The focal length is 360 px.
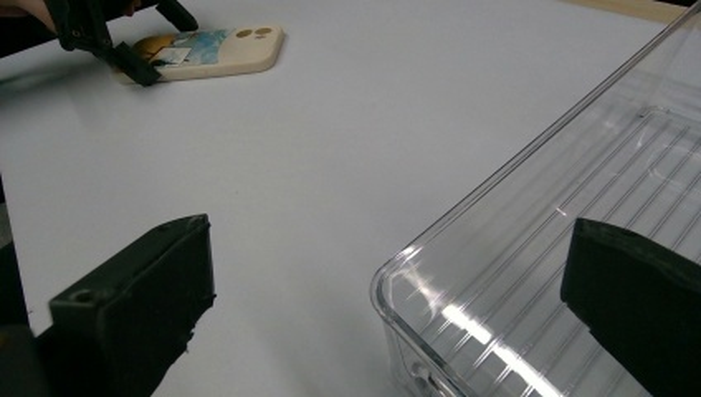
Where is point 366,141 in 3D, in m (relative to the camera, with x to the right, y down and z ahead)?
(0.012, -0.041, 0.258)

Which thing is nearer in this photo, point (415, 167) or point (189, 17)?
point (415, 167)

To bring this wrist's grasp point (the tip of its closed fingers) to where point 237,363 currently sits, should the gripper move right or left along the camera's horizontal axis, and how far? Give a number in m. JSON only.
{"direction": "left", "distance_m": 0.062}

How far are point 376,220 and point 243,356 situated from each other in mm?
100

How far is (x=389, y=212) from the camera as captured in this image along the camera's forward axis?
0.706 ft

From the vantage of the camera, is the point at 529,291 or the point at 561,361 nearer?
the point at 561,361

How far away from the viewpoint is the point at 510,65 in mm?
296

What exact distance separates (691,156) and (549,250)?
0.114 m

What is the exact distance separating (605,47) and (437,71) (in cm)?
13.9

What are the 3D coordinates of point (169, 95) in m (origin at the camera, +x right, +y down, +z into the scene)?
(-0.172, -0.098, 0.340)

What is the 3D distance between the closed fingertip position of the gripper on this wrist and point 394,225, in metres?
0.098

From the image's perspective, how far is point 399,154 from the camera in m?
0.245

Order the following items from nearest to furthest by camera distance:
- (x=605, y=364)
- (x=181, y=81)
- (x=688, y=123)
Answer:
(x=605, y=364), (x=688, y=123), (x=181, y=81)

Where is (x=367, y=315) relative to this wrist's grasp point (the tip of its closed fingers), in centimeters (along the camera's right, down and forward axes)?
(0.0, 5.1, 6.4)

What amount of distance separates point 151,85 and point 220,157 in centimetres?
15.8

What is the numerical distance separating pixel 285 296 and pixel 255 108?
0.587ft

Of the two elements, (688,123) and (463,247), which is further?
(688,123)

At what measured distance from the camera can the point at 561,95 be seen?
0.262 metres

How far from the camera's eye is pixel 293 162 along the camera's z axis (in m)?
0.254

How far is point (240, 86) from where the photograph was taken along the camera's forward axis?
1.085 ft

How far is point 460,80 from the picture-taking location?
0.290 m

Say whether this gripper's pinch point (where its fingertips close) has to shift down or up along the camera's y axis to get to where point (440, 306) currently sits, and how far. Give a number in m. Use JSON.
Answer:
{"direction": "down", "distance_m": 0.046}

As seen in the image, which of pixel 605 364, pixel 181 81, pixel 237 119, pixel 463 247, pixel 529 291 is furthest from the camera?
pixel 181 81

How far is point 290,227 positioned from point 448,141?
0.122m

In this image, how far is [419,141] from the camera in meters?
0.252

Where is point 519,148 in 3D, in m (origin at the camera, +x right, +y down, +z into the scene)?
(0.111, -0.033, 0.234)

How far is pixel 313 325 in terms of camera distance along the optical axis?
6.98 inches
